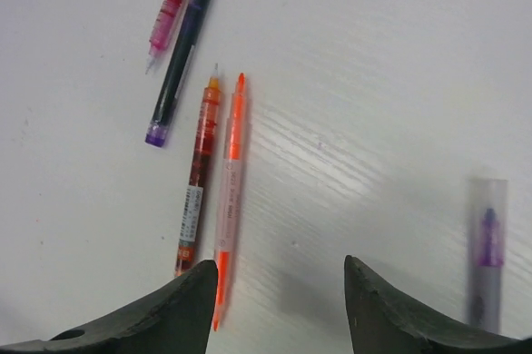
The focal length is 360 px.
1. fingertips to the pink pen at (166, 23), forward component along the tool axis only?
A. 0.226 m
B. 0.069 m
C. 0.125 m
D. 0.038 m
C
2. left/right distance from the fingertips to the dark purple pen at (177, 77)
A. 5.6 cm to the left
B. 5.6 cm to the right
A
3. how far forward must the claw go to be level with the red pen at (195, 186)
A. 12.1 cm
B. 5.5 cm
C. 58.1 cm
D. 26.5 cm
B
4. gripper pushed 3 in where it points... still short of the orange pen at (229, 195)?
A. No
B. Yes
A
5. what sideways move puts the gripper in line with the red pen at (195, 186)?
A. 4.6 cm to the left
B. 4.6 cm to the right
A
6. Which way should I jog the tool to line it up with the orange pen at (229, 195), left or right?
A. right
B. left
B
